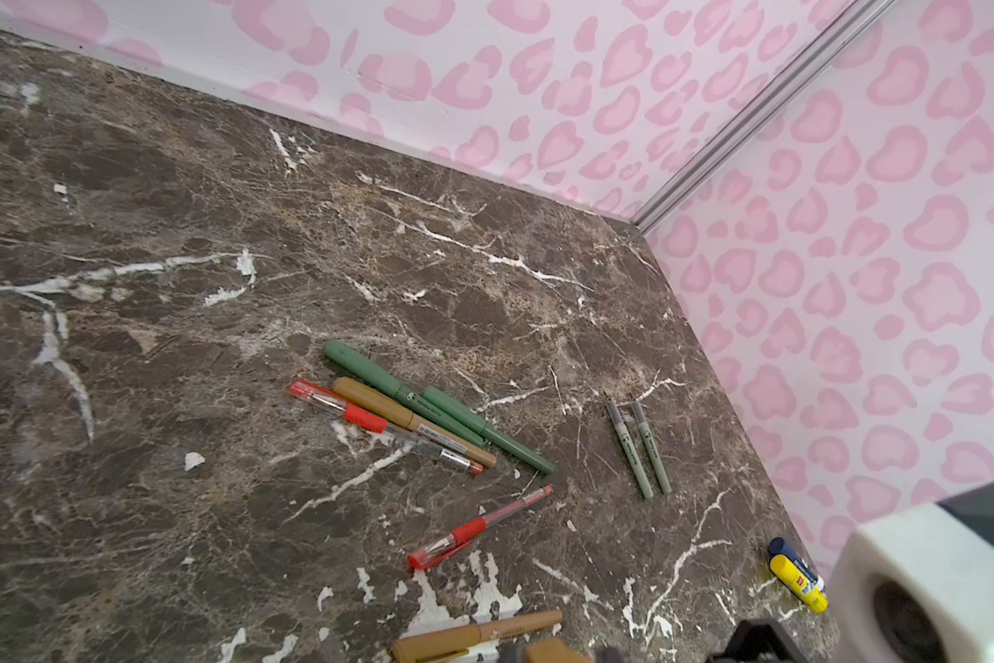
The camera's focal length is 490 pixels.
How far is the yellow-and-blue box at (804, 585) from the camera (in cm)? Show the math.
Real size ≈ 12.6 cm
Edge pixels: (769, 543), (825, 611)
Size in the image = √((825 - 769)² + (611 - 543)²) = 88 px
Distance = focal length · real size / size in the image = 490 · 12.6 / 88 = 70.2 cm
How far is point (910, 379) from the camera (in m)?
0.713
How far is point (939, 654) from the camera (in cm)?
9.4
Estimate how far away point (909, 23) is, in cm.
66.6
